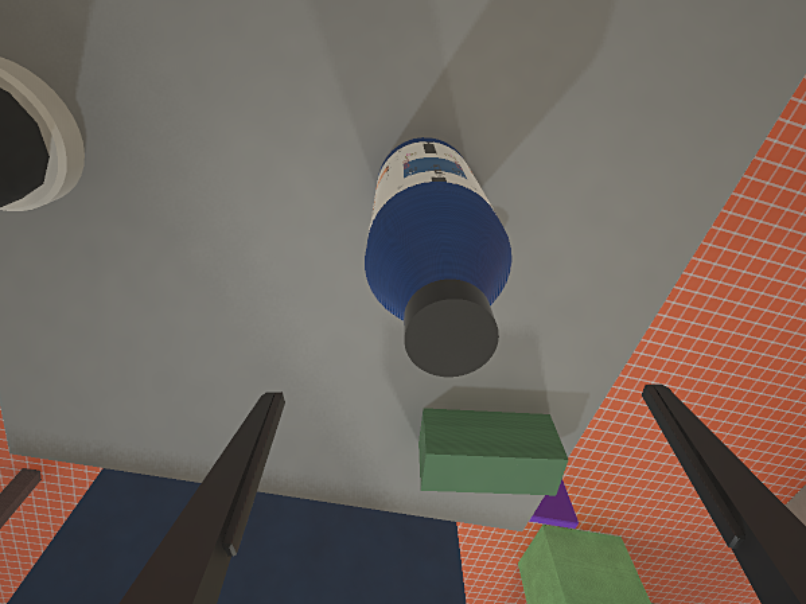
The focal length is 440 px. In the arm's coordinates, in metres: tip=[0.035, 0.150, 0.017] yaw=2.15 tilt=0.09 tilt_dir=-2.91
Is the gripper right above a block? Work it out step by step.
Block: pixel (490, 452)
Going straight down, the gripper lands at: (452, 337)
Error right in the image ≈ 0.048 m
Error up in the image ≈ -0.207 m
Image right, in the arm's axes = (cos(yaw), sin(yaw)) = (cos(2.15), sin(2.15)) = (-0.547, 0.837)
Image up, in the arm's axes = (-sin(yaw), cos(yaw)) = (-0.837, -0.547)
Move = error right * image right + error up * image up = 0.048 * (-0.547, 0.837) + (-0.207) * (-0.837, -0.547) = (0.147, 0.153) m
New position = tip + move = (0.035, 0.150) + (0.147, 0.153) = (0.182, 0.303) m
Length of the move = sqrt(0.147^2 + 0.153^2) = 0.212 m
Lined up (within 0.02 m)? 0.212 >= 0.02, so no
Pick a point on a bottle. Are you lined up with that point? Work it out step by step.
Bottle: pixel (437, 254)
Going straight down, the gripper lands at: (452, 337)
Error right in the image ≈ -0.003 m
Error up in the image ≈ 0.016 m
Image right, in the arm's axes = (cos(yaw), sin(yaw)) = (cos(2.15), sin(2.15)) = (-0.547, 0.837)
Image up, in the arm's axes = (-sin(yaw), cos(yaw)) = (-0.837, -0.547)
Move = error right * image right + error up * image up = -0.003 * (-0.547, 0.837) + 0.016 * (-0.837, -0.547) = (-0.012, -0.011) m
New position = tip + move = (0.035, 0.150) + (-0.012, -0.011) = (0.023, 0.139) m
Length of the move = sqrt((-0.012)^2 + (-0.011)^2) = 0.016 m
Lined up (within 0.02 m)? 0.016 < 0.02, so yes
